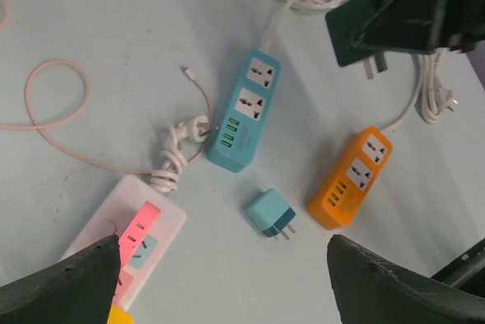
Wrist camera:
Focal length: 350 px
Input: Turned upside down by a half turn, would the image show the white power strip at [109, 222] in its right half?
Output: yes
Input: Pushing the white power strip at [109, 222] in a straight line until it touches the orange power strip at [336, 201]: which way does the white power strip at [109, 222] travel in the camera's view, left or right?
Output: right
